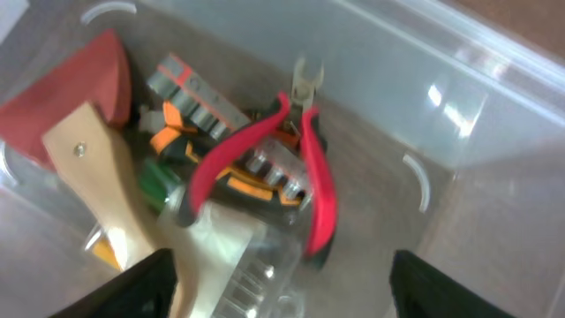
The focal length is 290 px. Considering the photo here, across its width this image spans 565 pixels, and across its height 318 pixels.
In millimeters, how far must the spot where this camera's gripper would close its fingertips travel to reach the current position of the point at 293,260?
98

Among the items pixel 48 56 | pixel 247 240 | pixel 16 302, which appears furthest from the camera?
pixel 48 56

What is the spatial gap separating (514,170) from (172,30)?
262 mm

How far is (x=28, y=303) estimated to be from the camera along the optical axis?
179 millimetres

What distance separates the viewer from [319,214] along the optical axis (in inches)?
5.91

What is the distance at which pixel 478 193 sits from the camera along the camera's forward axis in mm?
198

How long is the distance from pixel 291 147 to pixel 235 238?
6.1 cm

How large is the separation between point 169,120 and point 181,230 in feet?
0.211

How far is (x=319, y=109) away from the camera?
7.97 inches

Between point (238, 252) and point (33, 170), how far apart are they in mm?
154

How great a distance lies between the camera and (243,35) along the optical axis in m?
0.201

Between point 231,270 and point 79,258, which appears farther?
point 79,258

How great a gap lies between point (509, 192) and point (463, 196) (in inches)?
1.32

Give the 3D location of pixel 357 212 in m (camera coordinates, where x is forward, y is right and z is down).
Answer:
(0.192, 0.052, 0.037)

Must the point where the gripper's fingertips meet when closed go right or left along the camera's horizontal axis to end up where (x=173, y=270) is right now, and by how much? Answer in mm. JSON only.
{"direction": "left", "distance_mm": 35}

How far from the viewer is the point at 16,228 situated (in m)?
0.185

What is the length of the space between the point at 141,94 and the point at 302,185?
129 millimetres

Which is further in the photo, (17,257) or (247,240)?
(17,257)

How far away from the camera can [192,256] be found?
153 millimetres

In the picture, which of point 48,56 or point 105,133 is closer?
point 105,133

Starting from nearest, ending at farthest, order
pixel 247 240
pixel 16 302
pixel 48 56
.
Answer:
pixel 247 240 → pixel 16 302 → pixel 48 56

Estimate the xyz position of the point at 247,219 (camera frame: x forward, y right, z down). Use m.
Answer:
(0.160, -0.018, 0.034)

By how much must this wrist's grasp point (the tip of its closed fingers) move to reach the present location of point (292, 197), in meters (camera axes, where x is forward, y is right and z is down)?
(0.075, 0.008, -0.011)

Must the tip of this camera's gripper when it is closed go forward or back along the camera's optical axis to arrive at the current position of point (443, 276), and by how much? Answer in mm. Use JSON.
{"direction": "back", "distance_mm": 23}

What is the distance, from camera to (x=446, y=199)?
0.645ft

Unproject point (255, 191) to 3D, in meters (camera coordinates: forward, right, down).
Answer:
(0.169, -0.014, 0.020)

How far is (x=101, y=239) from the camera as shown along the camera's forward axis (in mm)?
163
